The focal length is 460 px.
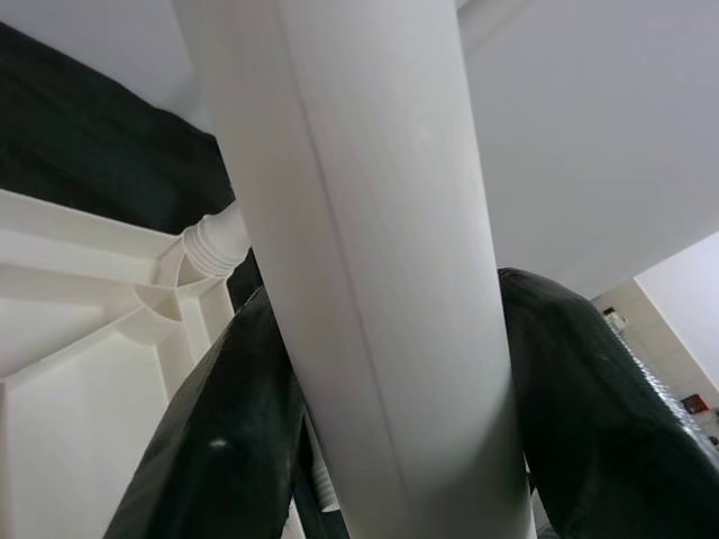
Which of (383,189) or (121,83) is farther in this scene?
(121,83)

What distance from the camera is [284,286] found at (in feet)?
0.21

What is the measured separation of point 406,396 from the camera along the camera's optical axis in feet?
0.20

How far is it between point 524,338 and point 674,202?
0.99 m

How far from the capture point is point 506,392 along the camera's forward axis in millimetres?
69

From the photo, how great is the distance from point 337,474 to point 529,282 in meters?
0.04

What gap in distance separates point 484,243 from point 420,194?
13mm

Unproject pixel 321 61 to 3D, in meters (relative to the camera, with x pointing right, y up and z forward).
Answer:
(-0.005, 0.025, 0.055)

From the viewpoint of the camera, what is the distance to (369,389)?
0.207ft

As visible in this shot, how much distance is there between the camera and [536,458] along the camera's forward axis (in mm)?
68

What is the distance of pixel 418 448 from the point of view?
0.209 ft

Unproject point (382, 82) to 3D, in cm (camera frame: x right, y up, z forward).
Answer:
(0.2, 2.3, 5.6)

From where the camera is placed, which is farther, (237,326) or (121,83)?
(121,83)

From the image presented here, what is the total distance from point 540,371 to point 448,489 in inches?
0.84

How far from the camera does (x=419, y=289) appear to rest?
60 millimetres

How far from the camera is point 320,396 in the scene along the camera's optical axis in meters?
0.07

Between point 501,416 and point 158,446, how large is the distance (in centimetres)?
4.8

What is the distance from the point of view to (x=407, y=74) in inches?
2.26

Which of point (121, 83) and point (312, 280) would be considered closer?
point (312, 280)

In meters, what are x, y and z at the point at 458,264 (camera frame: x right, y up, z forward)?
(0.013, 0.000, 0.062)
